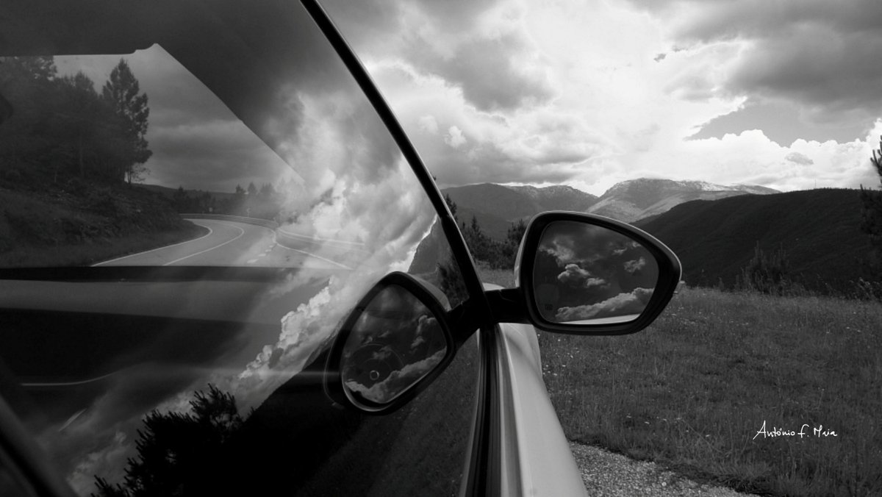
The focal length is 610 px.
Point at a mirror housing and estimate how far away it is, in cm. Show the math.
Pixel: (586, 276)
Edges: (486, 292), (680, 271)
Apparent span = sqrt((680 - 486)^2 + (292 - 271)^2) = 195 px
True span: about 24.0 cm
Depth = focal length * true span / apparent span = 610 * 24.0 / 195 = 75.1 cm
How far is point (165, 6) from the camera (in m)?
0.380
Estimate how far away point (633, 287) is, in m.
0.784
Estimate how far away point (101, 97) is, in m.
0.321
